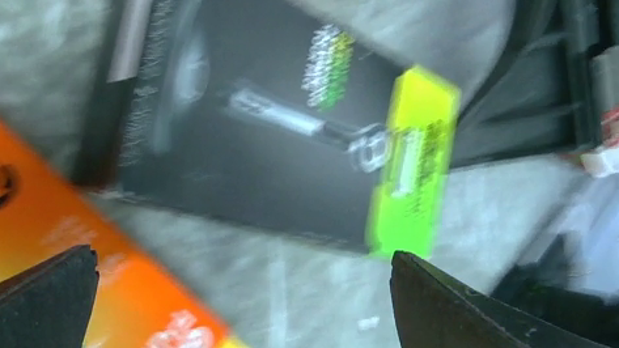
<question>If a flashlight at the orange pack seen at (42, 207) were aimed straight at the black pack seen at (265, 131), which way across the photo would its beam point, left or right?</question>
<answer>right</answer>
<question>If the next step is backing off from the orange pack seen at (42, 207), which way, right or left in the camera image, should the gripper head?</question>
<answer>right</answer>
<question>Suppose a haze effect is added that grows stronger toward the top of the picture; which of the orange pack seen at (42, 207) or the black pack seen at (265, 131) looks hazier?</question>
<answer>the black pack</answer>
